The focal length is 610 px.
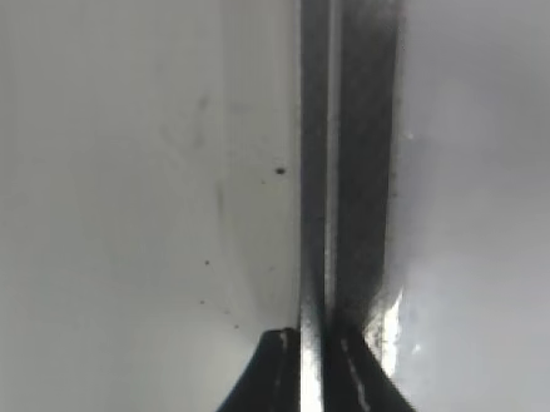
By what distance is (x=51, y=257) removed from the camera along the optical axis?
11.7 centimetres

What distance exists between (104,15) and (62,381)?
0.239ft

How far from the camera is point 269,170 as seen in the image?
109 millimetres

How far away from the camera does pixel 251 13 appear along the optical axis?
0.100m

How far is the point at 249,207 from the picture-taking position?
0.112m

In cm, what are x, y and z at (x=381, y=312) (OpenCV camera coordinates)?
(2.0, 2.0, 11.7)

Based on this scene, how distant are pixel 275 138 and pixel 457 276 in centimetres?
4.3

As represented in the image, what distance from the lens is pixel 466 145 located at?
106mm

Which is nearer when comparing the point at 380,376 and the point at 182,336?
the point at 380,376

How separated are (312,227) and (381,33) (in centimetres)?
3.6

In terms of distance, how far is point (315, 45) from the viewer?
10.1 centimetres

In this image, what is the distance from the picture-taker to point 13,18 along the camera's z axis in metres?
0.101

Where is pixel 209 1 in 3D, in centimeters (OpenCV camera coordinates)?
(-1.0, -3.3, 9.9)

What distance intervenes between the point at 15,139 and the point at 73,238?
0.020 m

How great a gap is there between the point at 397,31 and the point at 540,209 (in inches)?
1.62

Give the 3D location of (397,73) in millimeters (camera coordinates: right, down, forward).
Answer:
(20, -22, 102)

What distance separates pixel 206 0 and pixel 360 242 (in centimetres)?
4.9

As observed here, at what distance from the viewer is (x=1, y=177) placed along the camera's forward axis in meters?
0.111

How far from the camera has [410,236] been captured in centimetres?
11.2
